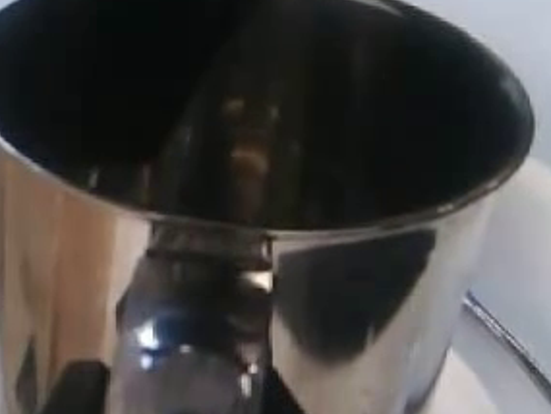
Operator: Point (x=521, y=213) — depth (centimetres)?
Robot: 38.0 centimetres
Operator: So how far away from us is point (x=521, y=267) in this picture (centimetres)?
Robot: 36.7 centimetres
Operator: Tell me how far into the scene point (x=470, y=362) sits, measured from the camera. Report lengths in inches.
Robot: 13.7 inches
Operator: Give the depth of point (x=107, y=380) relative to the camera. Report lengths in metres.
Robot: 0.106 metres
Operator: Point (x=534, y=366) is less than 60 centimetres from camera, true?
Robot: Yes
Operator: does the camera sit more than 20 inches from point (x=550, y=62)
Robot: No
